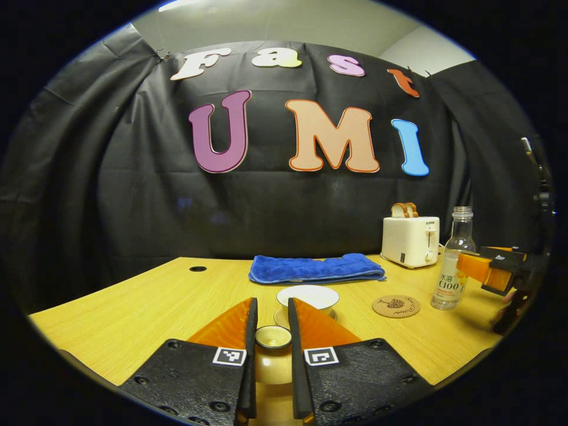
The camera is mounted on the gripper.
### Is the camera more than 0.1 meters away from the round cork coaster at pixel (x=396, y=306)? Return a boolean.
true

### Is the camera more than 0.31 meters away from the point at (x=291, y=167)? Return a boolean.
true

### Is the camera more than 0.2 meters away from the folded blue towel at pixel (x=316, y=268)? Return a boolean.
true

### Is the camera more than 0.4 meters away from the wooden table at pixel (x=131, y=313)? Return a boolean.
false

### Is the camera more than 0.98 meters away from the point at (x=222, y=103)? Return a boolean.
false

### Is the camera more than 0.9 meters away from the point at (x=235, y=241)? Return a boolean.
false

